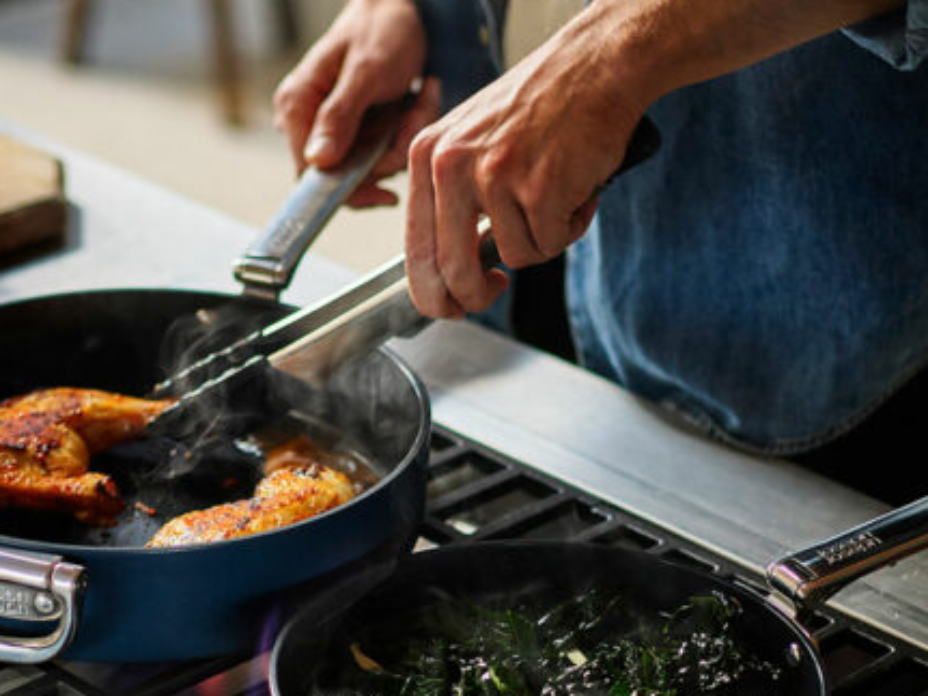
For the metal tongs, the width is 0.03 metres.
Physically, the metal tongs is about 0.28 metres in length.
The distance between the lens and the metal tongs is 1.58 metres.
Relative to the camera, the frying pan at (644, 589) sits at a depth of 1.46 metres.
